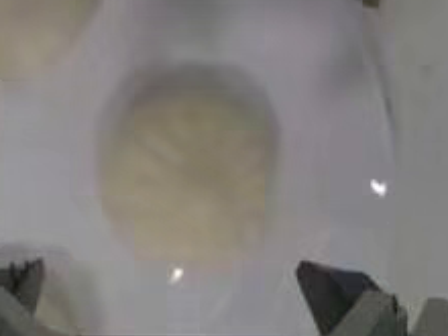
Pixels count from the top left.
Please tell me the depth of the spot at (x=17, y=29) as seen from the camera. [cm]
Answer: 29
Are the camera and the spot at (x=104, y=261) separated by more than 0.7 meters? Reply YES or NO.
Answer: NO
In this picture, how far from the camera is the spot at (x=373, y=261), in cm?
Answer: 34
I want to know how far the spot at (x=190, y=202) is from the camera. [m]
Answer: 0.32
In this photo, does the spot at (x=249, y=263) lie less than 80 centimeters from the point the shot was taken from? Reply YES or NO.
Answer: YES
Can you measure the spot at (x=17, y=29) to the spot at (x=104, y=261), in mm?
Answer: 116
